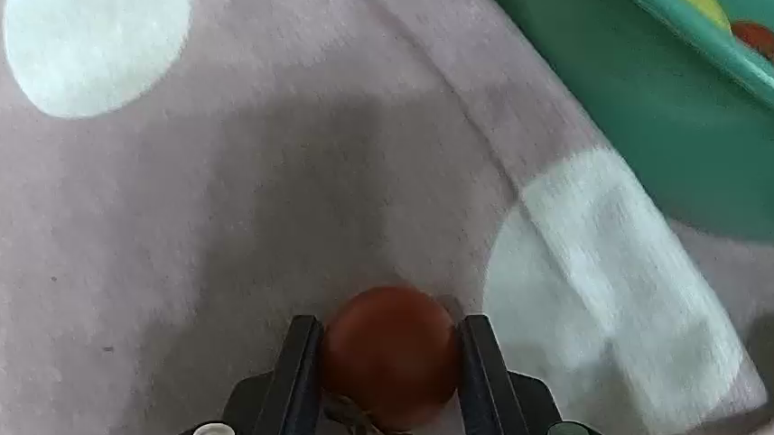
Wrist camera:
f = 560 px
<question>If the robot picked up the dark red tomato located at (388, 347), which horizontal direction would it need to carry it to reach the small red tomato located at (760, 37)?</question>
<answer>Right.</answer>
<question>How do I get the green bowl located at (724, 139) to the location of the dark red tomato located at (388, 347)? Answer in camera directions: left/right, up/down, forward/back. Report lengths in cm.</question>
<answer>Left by 7.3 cm, then down by 4.2 cm, then forward by 0.0 cm.</answer>
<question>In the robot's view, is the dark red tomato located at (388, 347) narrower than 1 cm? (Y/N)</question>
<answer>N.</answer>
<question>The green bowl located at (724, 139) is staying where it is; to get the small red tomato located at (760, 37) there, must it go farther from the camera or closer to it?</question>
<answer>Closer.</answer>
